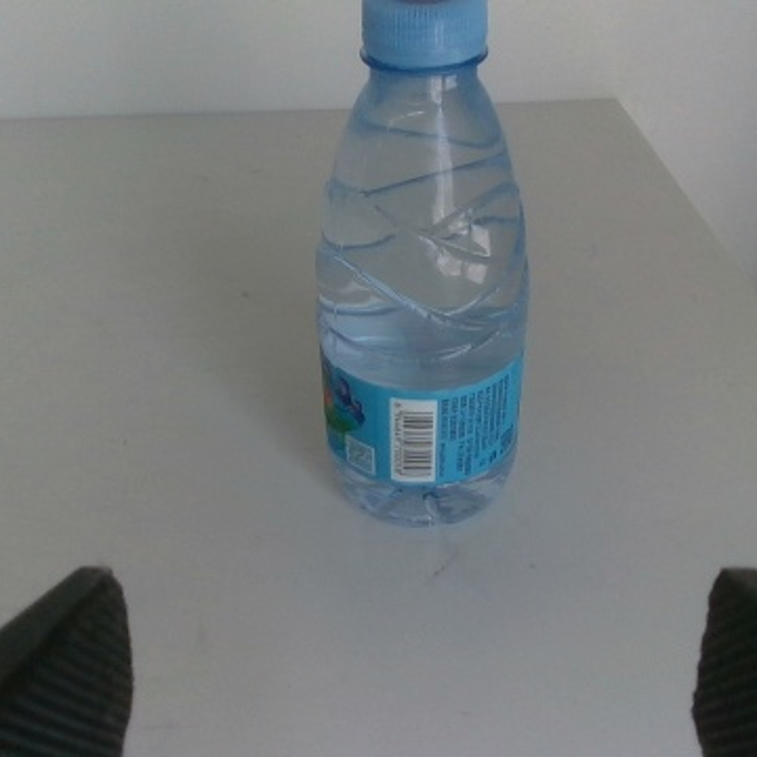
Query: What's the straight-line gap from fingertip to the blue cap seen at column 398, row 45 in m?
Result: The distance from the fingertips to the blue cap seen at column 398, row 45 is 0.161 meters.
Query: Is the fingertip distance to the bottle seen at column 421, row 253 shorter than 0.3 meters? (yes/no)
Result: Yes.
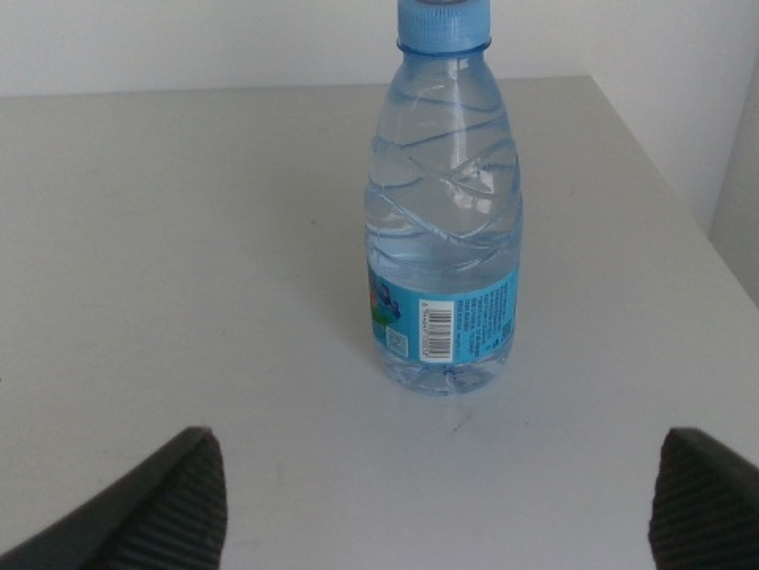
Query: What's the straight-line gap from fingertip to the bottle seen at column 445, row 171 in m?
Result: The distance from the fingertips to the bottle seen at column 445, row 171 is 0.157 meters.
Query: Is the fingertip distance to the label seen at column 438, row 330 shorter than 0.23 meters? (yes/no)
Result: Yes.
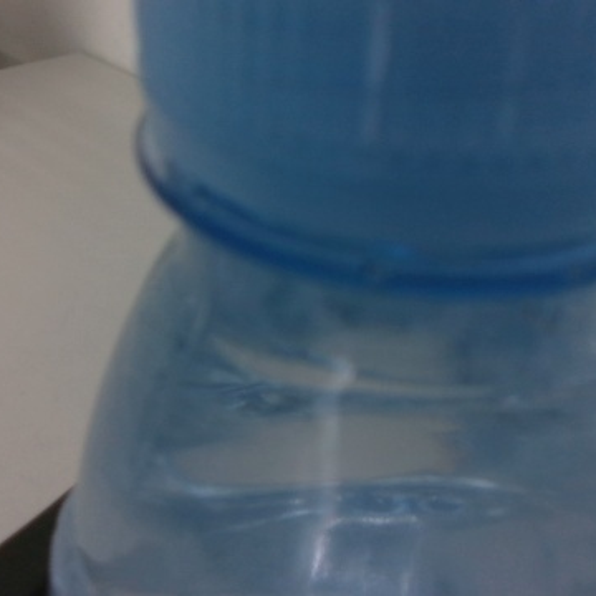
Query: What's the straight-line gap from fingertip to the bottle seen at column 379, row 424 in m?
Result: The distance from the fingertips to the bottle seen at column 379, row 424 is 0.135 meters.
